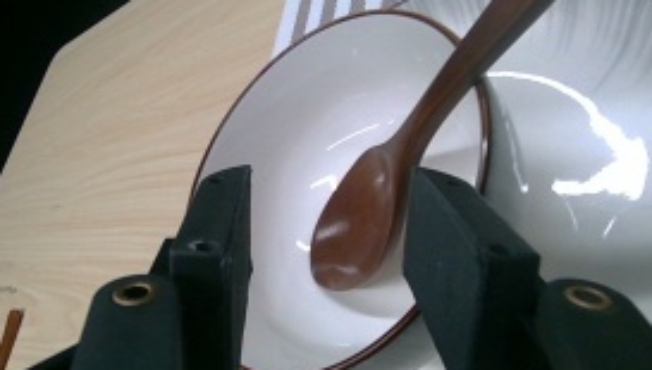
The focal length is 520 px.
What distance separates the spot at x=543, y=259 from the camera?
0.174 metres
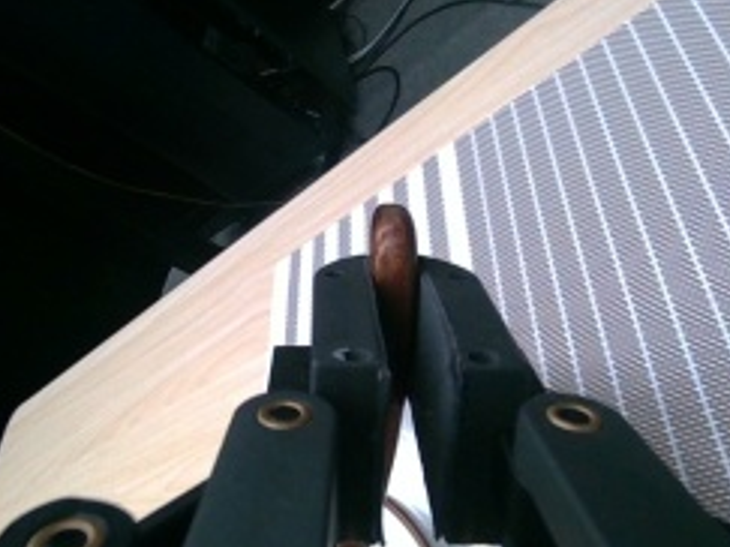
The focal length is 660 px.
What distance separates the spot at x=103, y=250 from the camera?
1.526 metres
